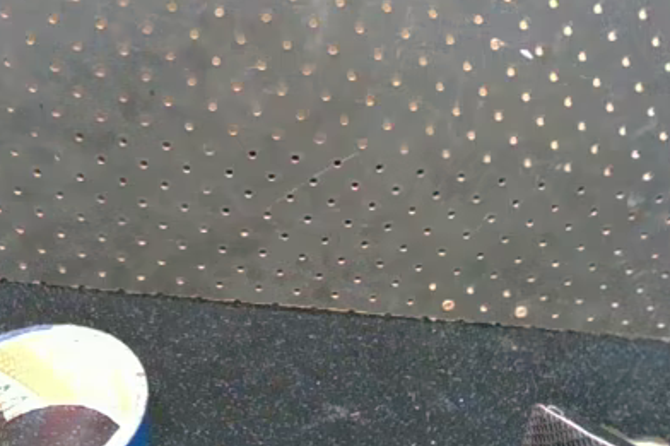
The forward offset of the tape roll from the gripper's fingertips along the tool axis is 13.8 centimeters.
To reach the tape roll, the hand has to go left.
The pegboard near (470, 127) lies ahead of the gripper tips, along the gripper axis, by 25.1 centimeters.
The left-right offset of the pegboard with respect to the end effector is 11.4 centimeters right.
